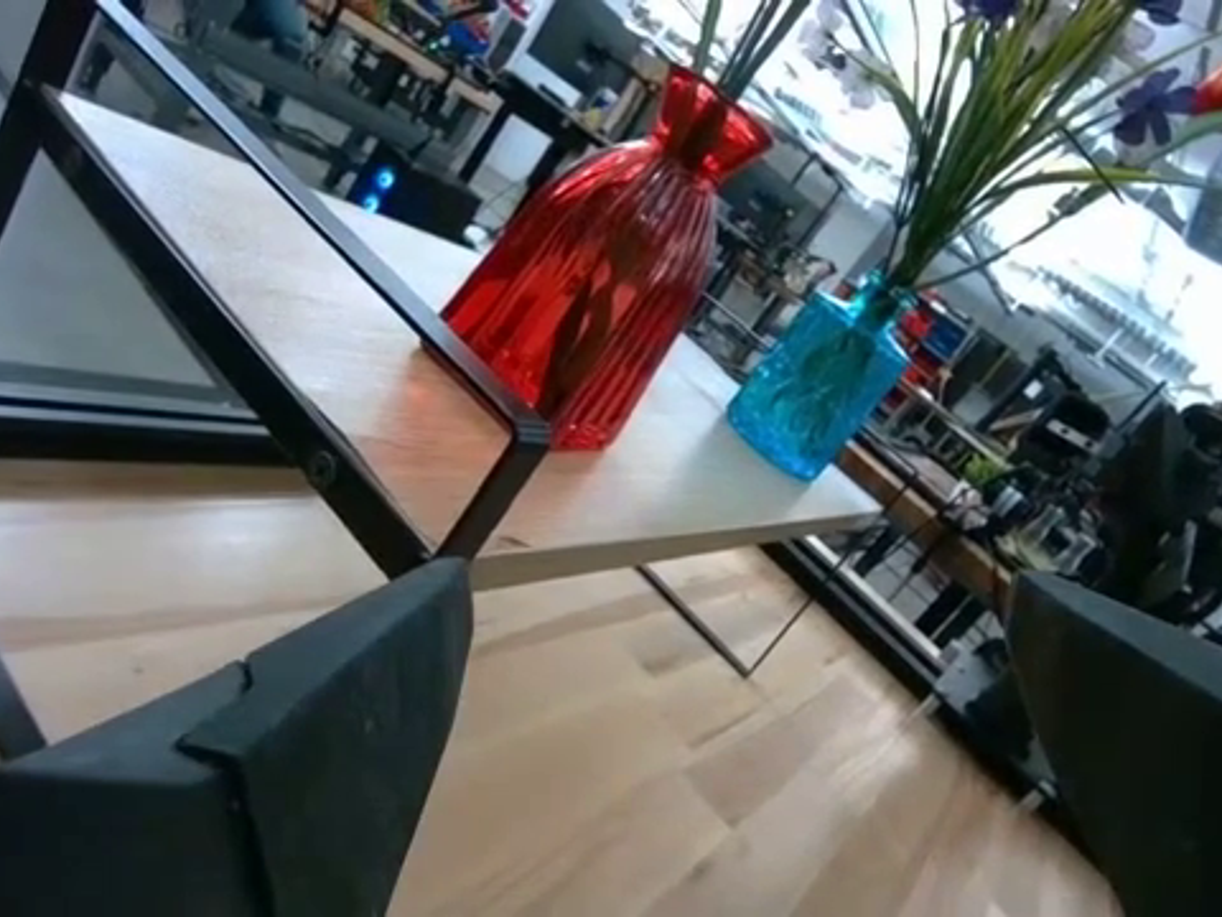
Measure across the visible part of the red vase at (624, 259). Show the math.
Physical size ≈ 5.8 cm
Edges: (536, 194), (692, 309)
Size in the image = √((692 - 536)² + (309 - 194)²) = 194 px
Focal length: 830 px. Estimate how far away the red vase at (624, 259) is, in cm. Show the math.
Depth = focal length · physical size / size in the image = 830 · 5.8 / 194 = 24.8 cm
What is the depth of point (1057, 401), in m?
0.615
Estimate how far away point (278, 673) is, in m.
0.071
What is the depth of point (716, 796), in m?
0.417
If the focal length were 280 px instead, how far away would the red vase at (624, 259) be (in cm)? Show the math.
Depth = focal length · physical size / size in the image = 280 · 5.8 / 194 = 8.4 cm
